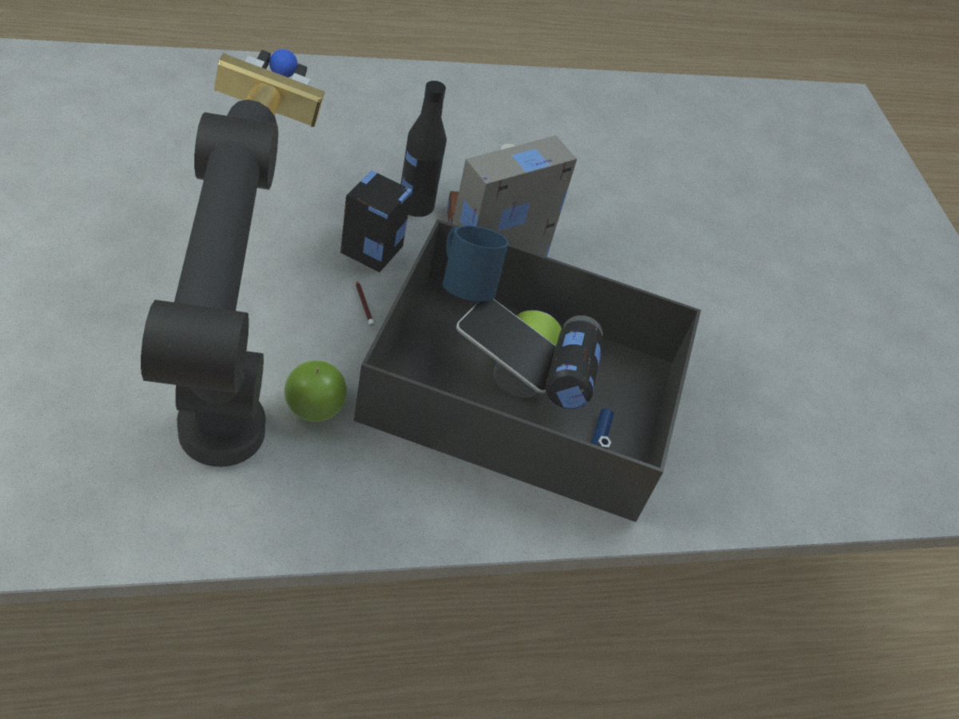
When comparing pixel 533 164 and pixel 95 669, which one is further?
pixel 95 669

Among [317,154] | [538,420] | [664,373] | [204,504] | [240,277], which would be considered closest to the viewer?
[240,277]

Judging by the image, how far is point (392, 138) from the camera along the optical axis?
5.949 ft

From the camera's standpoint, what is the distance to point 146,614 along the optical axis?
1.899 metres

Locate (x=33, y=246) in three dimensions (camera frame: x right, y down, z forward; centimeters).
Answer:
(-64.3, -16.3, 152.1)

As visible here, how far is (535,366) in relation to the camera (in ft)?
4.684

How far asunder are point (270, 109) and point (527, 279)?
0.435 meters

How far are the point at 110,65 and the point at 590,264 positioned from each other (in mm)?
892

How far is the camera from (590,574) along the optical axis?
2.109 metres

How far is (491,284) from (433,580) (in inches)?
31.65

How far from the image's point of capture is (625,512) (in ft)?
4.549

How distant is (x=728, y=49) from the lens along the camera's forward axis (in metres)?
3.446

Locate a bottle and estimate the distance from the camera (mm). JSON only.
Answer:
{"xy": [425, 152], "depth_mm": 1597}

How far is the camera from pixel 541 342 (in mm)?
1449

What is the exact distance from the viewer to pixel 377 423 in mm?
1410

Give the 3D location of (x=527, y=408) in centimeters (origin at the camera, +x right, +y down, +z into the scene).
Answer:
(6.7, 6.9, 148.2)

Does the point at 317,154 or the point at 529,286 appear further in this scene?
the point at 317,154

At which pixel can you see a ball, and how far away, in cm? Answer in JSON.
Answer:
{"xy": [283, 62], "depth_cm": 147.3}

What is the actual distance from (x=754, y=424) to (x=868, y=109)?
92.0 centimetres
